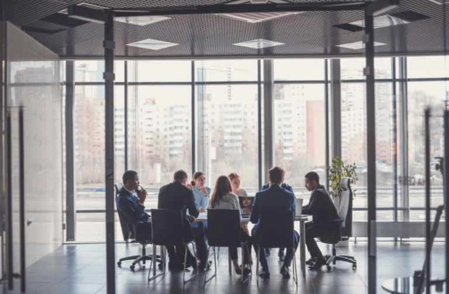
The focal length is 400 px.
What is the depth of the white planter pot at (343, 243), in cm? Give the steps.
Opposite edges: (335, 244), (348, 243)
Real size ≈ 22.8 cm
Size in the image = √((348 − 335)² + (244 − 243)²) = 13 px
Distance = focal length × real size / size in the image = 400 × 22.8 / 13 = 701.5 cm
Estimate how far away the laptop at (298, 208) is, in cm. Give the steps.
Opposite edges: (299, 198), (299, 216)
Real size ≈ 26.2 cm
Size in the image = 216 − 198 = 18 px
Distance = focal length × real size / size in the image = 400 × 26.2 / 18 = 582.2 cm
